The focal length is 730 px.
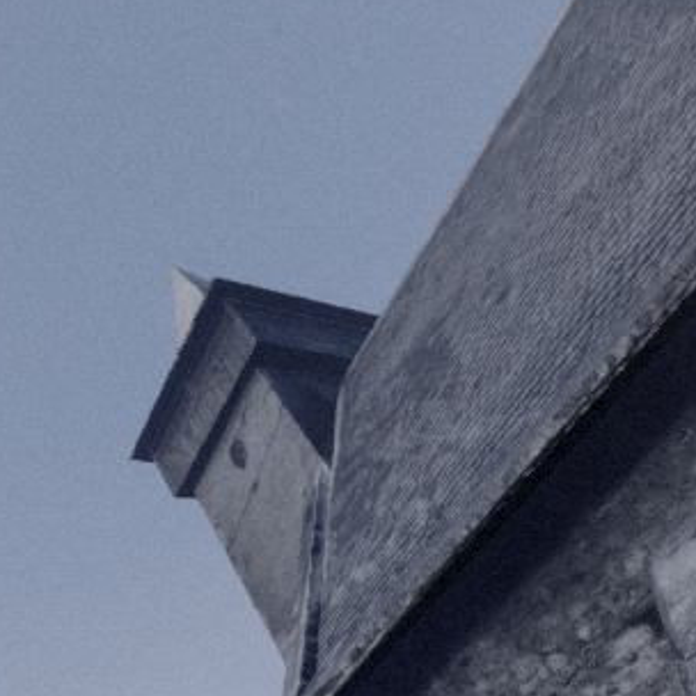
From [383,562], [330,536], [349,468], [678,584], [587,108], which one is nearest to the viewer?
[678,584]

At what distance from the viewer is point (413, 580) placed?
6.00m

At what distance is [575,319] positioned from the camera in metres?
6.62

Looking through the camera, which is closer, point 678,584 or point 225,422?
point 678,584

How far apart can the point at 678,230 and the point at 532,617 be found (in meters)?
3.06

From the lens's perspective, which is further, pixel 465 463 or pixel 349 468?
pixel 349 468

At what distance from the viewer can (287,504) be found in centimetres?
1204

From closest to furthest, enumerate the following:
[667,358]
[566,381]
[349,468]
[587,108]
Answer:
[667,358] → [566,381] → [587,108] → [349,468]

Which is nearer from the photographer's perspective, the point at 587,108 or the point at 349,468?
the point at 587,108

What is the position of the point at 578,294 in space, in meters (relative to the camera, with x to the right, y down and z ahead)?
(1.89, -0.37, 6.84)

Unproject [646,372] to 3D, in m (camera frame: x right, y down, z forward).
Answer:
(2.07, 0.24, 5.71)

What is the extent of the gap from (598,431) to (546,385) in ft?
2.36

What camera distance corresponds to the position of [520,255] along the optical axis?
8612 millimetres

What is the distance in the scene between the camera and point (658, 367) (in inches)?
223

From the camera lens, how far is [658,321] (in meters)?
5.13

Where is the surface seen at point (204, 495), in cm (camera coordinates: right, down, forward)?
(-282, 293, 1386)

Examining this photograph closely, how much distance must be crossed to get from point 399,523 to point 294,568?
4467 millimetres

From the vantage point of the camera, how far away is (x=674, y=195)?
6242 mm

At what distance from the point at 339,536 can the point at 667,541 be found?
4.89 m

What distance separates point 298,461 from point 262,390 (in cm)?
165

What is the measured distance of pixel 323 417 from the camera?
12.8m

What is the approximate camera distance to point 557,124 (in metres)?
9.71

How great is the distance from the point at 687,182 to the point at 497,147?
5720mm
